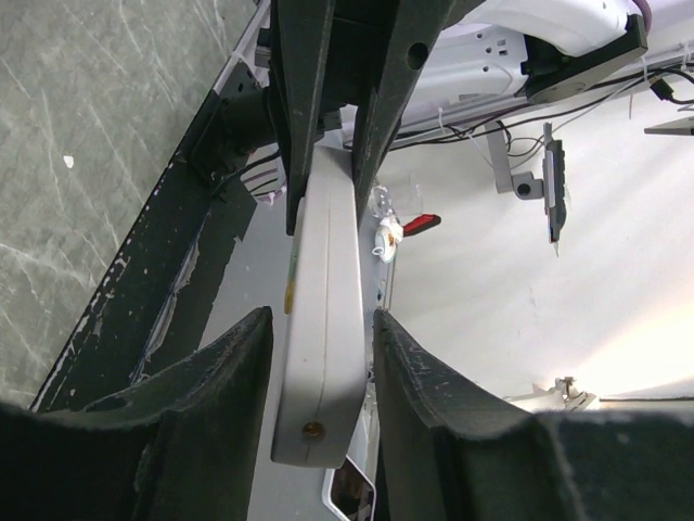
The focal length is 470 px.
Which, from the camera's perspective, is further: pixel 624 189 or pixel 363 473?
pixel 624 189

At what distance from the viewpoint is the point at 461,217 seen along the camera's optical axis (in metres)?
1.315

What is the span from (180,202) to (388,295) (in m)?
0.590

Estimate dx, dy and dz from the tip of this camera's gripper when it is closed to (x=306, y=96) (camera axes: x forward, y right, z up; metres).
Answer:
(0.029, -0.007, 0.081)

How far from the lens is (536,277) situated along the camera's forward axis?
1.518 meters

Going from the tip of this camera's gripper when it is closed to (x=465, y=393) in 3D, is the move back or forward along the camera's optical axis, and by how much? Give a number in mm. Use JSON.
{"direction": "back", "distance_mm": 68}

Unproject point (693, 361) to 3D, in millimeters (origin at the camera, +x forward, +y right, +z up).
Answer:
(1727, 1281, -374)

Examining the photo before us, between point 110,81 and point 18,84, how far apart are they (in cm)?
8.6

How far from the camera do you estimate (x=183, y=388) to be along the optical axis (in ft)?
0.273

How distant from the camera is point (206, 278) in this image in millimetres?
477

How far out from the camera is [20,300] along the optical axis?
0.312 m

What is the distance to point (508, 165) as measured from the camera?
874 millimetres

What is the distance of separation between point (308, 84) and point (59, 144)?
0.907ft

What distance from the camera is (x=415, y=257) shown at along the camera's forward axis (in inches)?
58.46

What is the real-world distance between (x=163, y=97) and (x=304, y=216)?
38.1cm

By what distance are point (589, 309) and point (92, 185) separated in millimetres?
1634

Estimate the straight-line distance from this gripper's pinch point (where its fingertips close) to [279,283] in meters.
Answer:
0.459

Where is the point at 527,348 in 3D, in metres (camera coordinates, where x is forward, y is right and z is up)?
(1.900, 0.732, -0.358)

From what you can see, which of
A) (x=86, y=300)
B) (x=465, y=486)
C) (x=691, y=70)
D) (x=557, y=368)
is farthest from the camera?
(x=557, y=368)

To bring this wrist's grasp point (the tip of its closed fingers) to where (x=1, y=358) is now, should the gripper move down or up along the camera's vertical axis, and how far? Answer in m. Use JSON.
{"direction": "down", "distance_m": 0.045}

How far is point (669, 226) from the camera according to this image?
122.7 cm

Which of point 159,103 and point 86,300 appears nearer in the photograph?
point 86,300

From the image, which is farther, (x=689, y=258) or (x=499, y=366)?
(x=499, y=366)

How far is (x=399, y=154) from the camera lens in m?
1.093

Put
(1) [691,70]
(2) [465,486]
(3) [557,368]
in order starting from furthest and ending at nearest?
(3) [557,368], (1) [691,70], (2) [465,486]

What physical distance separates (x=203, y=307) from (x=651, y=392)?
218.3cm

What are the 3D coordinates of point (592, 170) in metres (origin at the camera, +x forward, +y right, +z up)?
(1.112, 0.582, 0.212)
